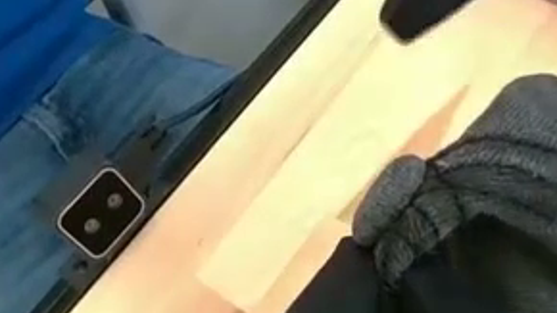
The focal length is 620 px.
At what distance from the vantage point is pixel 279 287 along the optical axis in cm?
33.5

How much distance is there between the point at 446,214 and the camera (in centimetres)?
10.4

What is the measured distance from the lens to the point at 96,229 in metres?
0.36

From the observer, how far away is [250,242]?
1.168ft

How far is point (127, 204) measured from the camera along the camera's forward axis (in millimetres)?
367

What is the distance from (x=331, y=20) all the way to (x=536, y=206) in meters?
0.35

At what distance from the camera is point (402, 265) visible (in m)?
0.09

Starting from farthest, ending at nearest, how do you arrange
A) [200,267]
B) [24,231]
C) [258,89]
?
[24,231], [258,89], [200,267]

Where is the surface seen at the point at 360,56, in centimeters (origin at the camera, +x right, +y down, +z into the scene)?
(5.5, -6.7, 41.4)

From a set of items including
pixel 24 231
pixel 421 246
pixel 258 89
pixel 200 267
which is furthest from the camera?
pixel 24 231

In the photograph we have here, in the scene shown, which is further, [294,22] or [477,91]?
[294,22]

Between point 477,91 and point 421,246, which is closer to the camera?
point 421,246

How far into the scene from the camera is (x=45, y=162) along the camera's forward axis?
66.1 centimetres

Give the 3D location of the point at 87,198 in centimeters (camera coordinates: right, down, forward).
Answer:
(-10.3, 2.3, 34.7)

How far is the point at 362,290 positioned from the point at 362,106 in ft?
1.03

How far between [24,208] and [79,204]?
0.34m

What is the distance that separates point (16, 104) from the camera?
2.208 feet

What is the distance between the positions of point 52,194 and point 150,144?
0.207ft

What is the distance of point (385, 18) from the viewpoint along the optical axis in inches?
5.95

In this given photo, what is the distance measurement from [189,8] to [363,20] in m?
1.50

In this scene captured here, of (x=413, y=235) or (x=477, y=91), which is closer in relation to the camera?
(x=413, y=235)

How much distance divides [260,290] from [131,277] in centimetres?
8.0

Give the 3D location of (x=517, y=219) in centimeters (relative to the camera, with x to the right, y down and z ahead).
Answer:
(4.2, 1.1, 10.6)
